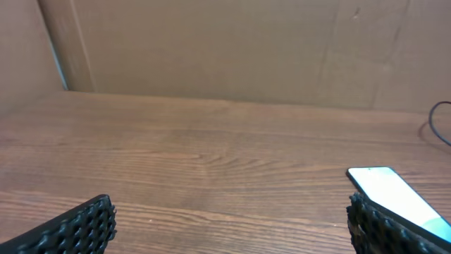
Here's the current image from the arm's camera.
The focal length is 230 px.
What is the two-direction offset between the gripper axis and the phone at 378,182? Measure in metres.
right: 0.230 metres, down: 0.154 metres
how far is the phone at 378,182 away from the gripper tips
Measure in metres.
0.343 metres
